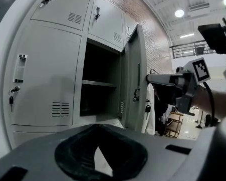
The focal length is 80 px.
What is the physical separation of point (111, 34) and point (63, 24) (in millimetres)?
291

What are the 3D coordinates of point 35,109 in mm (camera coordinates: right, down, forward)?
(-277, 71, 182)

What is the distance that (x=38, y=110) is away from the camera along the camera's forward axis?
7.53 inches

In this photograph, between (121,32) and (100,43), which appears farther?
(121,32)

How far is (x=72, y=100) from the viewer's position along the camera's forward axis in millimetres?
281

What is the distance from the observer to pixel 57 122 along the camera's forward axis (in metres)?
0.238

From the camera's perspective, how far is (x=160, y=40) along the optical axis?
9.736 feet

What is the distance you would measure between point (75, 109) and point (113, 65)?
384mm

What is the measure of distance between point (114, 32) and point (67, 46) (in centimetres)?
33.5

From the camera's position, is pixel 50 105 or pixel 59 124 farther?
pixel 59 124

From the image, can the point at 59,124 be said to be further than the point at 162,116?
No

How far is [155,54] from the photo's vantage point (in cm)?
212.6

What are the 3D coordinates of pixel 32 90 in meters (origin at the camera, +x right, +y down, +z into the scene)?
(-0.281, 0.003, 0.177)

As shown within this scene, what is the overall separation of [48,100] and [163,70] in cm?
345.4

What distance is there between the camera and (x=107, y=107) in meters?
0.543

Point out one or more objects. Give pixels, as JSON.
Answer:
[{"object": "open door", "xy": [134, 83]}]

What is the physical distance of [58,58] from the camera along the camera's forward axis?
23.4cm

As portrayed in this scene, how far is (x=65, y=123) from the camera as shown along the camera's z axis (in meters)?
0.258
